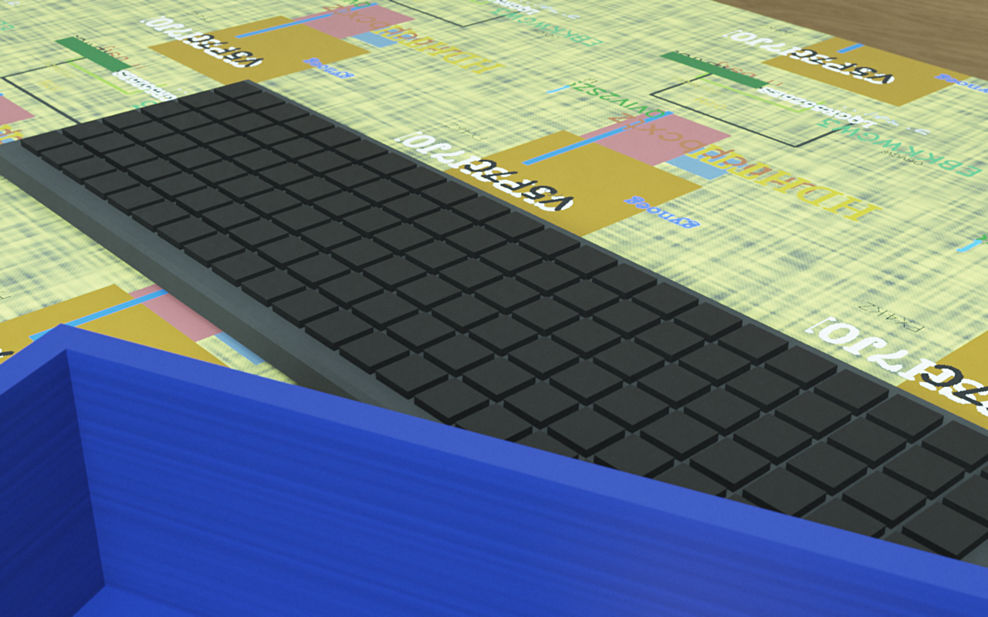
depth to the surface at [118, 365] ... 323 millimeters
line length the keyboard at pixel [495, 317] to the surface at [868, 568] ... 220 millimeters
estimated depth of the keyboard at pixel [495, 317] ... 464 millimeters
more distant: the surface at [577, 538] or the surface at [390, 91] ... The surface at [390, 91]
